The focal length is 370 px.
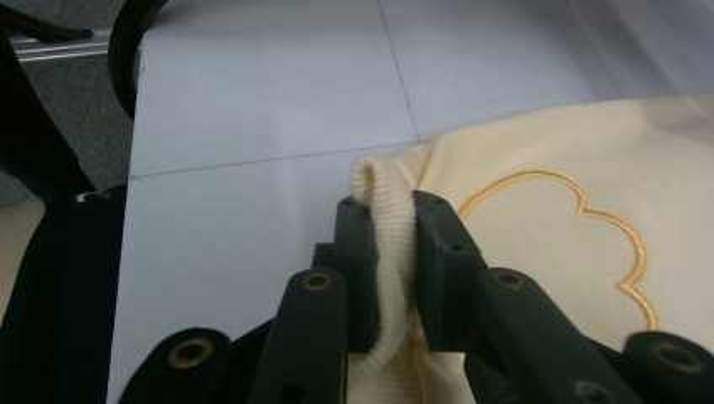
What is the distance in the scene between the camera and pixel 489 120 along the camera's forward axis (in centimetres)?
14.8

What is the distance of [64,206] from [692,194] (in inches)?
12.91

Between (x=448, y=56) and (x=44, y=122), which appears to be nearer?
(x=448, y=56)

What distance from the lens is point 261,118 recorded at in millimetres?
143

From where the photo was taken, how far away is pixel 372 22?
0.17m

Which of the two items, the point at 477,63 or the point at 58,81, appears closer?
the point at 477,63

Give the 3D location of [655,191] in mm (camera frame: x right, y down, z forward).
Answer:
(110, -4, 134)

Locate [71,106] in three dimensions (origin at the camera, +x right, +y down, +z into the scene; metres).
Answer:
(-0.703, -0.234, 0.896)

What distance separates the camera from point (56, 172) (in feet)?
0.92

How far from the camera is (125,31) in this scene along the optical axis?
152mm

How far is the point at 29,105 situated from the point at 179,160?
19.4 cm

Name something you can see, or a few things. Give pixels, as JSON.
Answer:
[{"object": "ribbed hem", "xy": [383, 180]}]

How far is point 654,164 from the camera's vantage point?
0.13 meters

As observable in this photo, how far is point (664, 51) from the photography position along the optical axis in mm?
170

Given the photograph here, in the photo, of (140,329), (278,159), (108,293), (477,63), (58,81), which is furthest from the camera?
(58,81)

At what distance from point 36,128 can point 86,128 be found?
0.76 m

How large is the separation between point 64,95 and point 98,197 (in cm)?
91.1

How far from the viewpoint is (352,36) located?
0.16m
